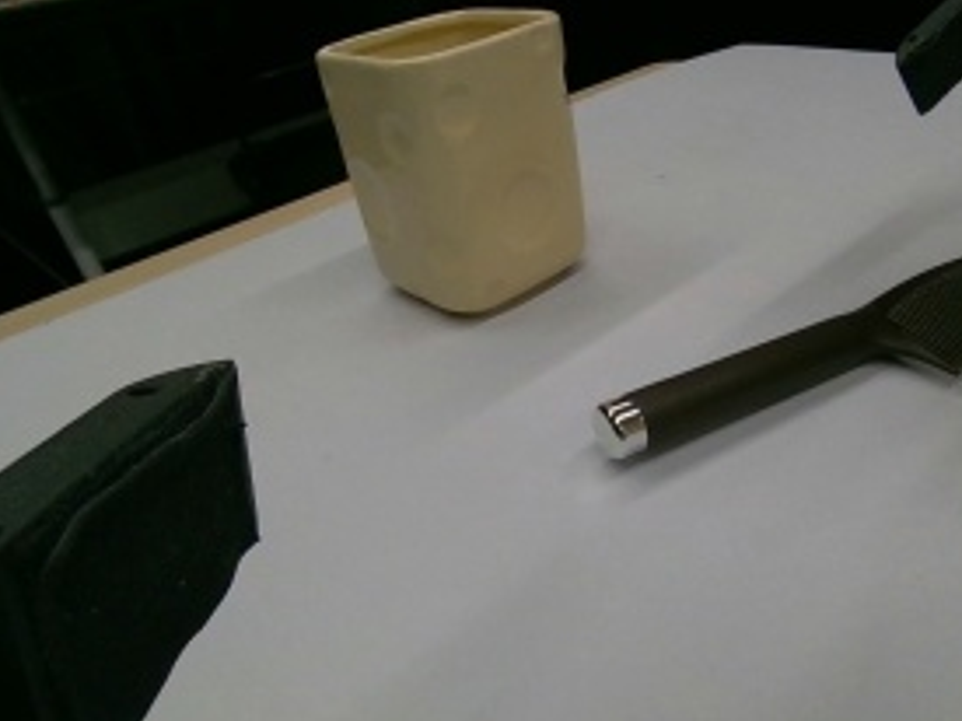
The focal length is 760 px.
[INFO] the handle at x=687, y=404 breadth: 2.0cm
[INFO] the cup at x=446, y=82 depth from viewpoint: 27.6cm
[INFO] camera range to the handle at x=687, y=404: 24.0cm
